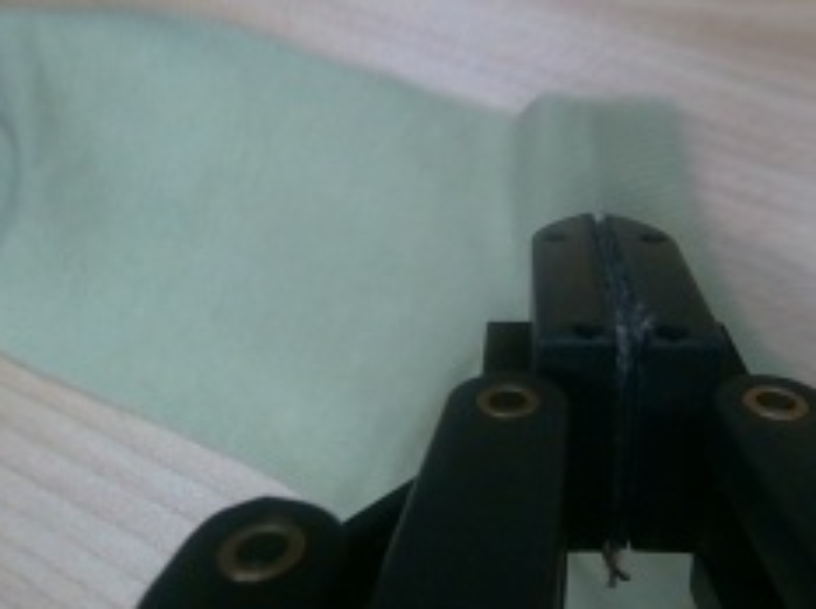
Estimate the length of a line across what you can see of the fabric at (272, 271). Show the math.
Real span ≈ 7.9 cm
Opposite edges: (239, 455), (311, 56)
Span in pixels = √((311 - 239)² + (455 - 56)²) = 405 px
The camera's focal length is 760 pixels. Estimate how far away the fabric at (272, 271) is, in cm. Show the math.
Distance = focal length · real span / span in pixels = 760 · 7.9 / 405 = 14.8 cm
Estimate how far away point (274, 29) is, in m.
0.159
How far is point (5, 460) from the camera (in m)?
0.143
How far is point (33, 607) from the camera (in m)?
0.136
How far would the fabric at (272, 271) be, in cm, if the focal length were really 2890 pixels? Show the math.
Distance = focal length · real span / span in pixels = 2890 · 7.9 / 405 = 56.4 cm
